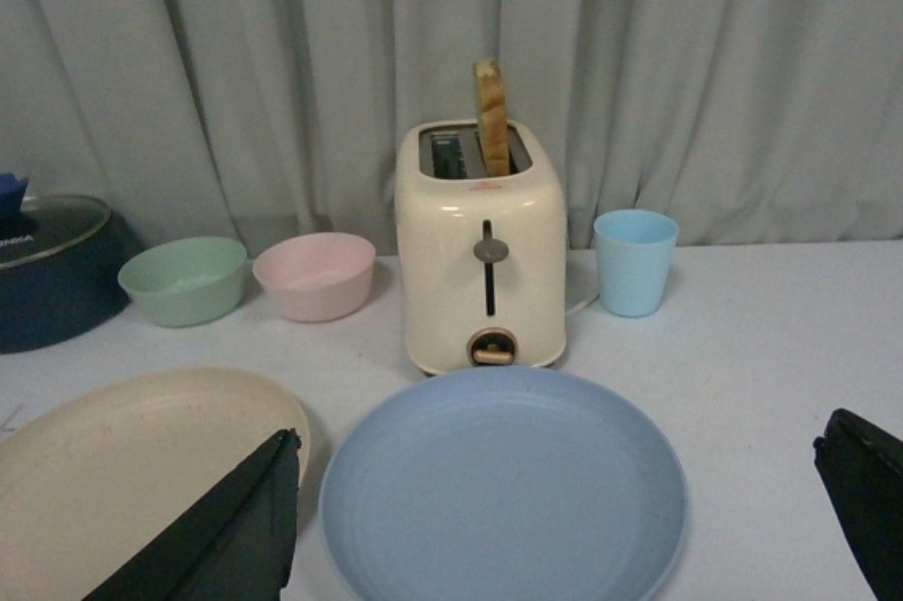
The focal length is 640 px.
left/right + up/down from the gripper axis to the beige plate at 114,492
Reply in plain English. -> It's 10.1 in left and 10.3 in down.
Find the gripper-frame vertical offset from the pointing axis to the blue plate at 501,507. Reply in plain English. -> Go 10.0 in down.
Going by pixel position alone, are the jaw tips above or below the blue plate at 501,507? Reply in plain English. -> The jaw tips appear above the blue plate at 501,507 in the photo.
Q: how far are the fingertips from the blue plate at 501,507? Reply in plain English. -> Around 12.9 in to the blue plate at 501,507.
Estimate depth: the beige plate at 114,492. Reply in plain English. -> 16.8 in or so.
